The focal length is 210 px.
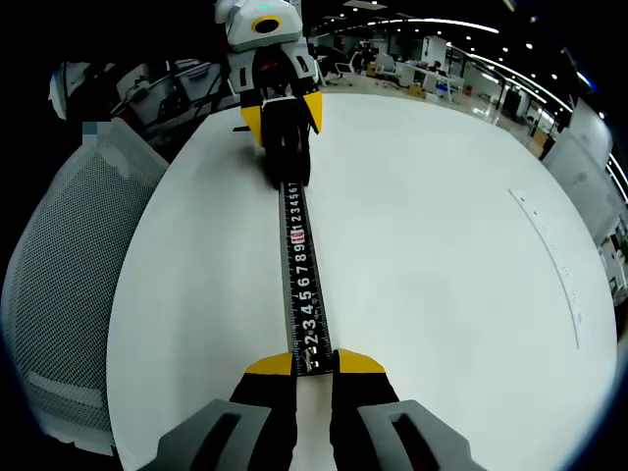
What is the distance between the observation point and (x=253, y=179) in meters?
0.22

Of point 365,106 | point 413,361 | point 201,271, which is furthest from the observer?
point 365,106

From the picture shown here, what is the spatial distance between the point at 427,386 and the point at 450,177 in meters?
0.26

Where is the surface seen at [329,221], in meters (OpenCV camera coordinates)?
(0.011, -0.025, 0.186)

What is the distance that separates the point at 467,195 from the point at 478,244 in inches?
3.26

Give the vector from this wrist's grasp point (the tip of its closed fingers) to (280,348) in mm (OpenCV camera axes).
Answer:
(-28, 4, 0)

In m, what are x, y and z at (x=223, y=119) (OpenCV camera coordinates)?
(-0.212, -0.295, 0.368)

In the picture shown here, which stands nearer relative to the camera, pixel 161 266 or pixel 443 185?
pixel 161 266

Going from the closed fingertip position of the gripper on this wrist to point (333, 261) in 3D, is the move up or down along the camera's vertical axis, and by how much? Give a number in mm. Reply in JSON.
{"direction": "up", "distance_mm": 52}

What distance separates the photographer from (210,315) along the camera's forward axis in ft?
0.45

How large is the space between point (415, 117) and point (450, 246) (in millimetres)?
371

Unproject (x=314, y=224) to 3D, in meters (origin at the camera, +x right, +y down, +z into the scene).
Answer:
(-0.002, -0.022, 0.184)

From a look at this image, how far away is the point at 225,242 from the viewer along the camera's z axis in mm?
174

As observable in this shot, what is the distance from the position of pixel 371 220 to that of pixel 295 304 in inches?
4.17

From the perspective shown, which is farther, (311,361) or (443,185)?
(443,185)

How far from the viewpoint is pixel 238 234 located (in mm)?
179

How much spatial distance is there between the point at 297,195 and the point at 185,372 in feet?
0.59

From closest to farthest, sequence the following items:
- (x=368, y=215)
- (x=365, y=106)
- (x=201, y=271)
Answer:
1. (x=201, y=271)
2. (x=368, y=215)
3. (x=365, y=106)

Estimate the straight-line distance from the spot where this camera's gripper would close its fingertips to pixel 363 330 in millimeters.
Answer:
30

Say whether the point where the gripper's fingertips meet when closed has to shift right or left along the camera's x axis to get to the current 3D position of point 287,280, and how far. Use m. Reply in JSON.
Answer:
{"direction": "left", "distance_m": 0.024}

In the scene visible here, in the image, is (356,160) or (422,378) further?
(356,160)

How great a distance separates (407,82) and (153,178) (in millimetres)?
4046

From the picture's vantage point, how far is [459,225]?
0.19 metres

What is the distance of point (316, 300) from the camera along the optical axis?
0.13 metres

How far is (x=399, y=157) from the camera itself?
0.825 ft

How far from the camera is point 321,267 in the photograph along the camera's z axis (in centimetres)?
16.0

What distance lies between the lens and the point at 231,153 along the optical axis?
0.26 m
